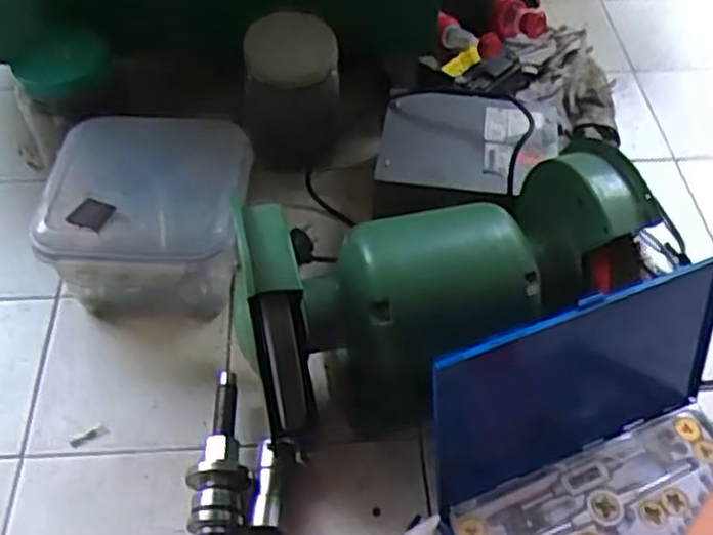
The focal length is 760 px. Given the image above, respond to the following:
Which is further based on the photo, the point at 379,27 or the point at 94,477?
the point at 379,27

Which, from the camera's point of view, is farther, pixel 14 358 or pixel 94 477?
pixel 14 358

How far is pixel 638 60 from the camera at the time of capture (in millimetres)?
1219

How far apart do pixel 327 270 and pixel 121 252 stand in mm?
228

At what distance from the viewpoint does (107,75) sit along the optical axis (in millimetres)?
983

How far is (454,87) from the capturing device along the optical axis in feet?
3.197

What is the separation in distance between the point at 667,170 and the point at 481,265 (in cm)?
51.6

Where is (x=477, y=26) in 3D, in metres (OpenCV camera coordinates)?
(0.174, -0.345, 1.090)

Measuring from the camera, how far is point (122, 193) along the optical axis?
814mm

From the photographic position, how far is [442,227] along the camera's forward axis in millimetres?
703

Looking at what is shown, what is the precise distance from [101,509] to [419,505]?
0.308m

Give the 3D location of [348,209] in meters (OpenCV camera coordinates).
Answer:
(-0.010, -0.076, 0.999)

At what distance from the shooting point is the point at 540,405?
78.9 centimetres

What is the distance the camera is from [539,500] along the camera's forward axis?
0.693 metres

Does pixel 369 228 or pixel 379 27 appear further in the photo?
pixel 379 27

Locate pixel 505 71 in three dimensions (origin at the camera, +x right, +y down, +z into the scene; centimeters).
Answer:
(20.2, -26.5, 103.1)

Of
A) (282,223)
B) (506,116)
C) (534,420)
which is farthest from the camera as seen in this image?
(506,116)

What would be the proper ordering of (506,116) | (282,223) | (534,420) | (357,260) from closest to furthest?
(282,223), (357,260), (534,420), (506,116)

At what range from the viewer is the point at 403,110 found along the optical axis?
94.2cm

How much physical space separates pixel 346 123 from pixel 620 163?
418 mm

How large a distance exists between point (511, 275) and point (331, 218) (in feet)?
1.123

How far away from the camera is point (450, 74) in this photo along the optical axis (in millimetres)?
1032

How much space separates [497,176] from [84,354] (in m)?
0.510
